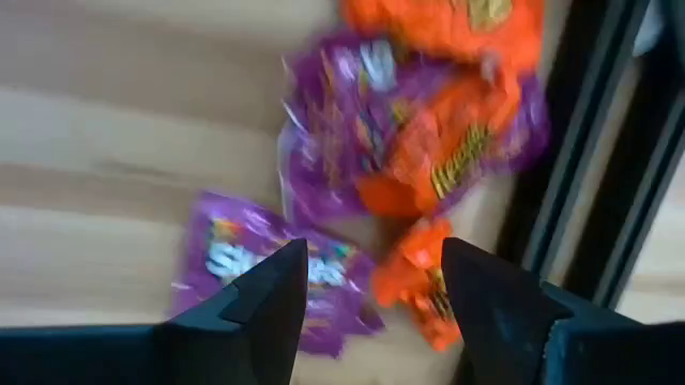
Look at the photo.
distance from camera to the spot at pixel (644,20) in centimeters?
About 15.3 centimetres
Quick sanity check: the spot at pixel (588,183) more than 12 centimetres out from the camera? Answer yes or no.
Yes
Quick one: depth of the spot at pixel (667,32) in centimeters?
About 15.7 centimetres
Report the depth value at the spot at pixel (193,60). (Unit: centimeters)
About 13.2 centimetres
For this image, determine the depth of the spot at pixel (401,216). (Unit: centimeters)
About 15.2 centimetres
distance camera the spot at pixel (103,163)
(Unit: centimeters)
About 13.4 centimetres
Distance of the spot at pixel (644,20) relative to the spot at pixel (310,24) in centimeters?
About 14.7 centimetres
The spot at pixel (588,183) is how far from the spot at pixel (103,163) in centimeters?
About 23.3 centimetres
